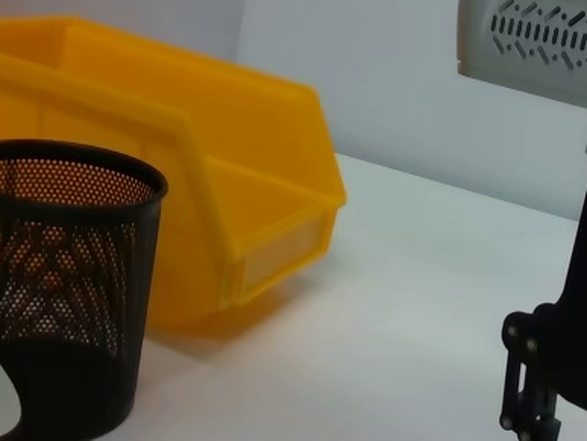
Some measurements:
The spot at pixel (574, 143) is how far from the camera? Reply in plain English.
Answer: From the lens, the spot at pixel (574, 143) is about 83.9 cm away.
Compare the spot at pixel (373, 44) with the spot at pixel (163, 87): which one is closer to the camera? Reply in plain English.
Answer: Of the two, the spot at pixel (373, 44) and the spot at pixel (163, 87), the one nearest the camera is the spot at pixel (163, 87).
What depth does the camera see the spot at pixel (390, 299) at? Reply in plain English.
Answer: Along the camera's viewing axis, the spot at pixel (390, 299) is 58.8 cm out.
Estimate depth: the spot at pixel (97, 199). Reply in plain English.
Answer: The distance between the camera and the spot at pixel (97, 199) comes out to 41.9 cm.
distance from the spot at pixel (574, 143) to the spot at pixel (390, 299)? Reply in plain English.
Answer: As the crow flies, the spot at pixel (574, 143) to the spot at pixel (390, 299) is 34.1 cm.
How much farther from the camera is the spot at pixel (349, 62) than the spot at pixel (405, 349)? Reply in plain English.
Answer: Taking the spot at pixel (405, 349) as the reference, the spot at pixel (349, 62) is farther away by 37.9 cm.
